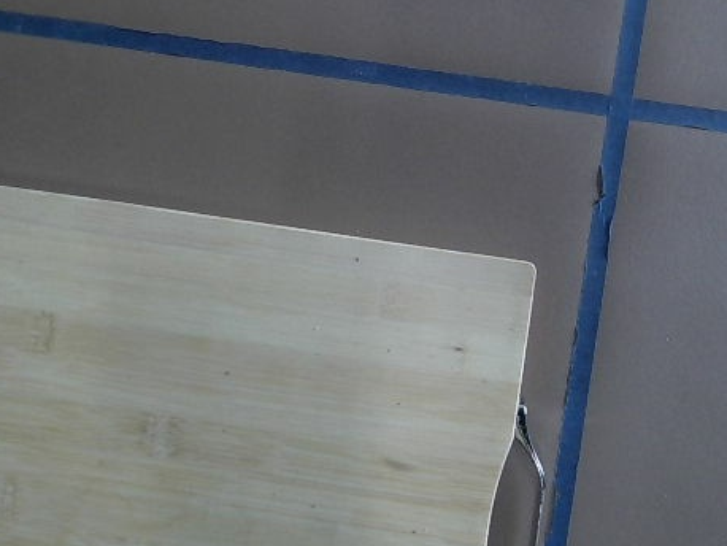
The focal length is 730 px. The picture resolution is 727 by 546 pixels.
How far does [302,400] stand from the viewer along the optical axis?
342 mm

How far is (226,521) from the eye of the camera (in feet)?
1.131

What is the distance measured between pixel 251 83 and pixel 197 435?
0.168 metres

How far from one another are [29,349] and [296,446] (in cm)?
13.0

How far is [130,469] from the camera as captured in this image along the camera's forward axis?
1.139 ft

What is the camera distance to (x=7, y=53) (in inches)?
14.35

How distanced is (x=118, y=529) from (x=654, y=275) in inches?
10.86

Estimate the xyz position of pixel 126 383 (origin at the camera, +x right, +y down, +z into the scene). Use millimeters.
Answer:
(-108, 50, 347)

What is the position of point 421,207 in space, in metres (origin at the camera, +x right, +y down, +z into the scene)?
(0.028, -0.032, 0.349)

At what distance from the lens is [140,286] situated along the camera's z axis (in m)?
0.347

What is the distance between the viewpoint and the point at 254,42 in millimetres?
355

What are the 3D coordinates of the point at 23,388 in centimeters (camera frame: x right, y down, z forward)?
(-15.5, 5.3, 34.9)

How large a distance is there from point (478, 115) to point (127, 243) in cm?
17.5

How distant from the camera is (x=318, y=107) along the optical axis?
353 millimetres

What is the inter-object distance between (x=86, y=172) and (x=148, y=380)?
10.5 centimetres

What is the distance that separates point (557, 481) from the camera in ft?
1.132

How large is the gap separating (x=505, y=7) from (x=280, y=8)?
0.109 m

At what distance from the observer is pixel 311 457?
13.46 inches
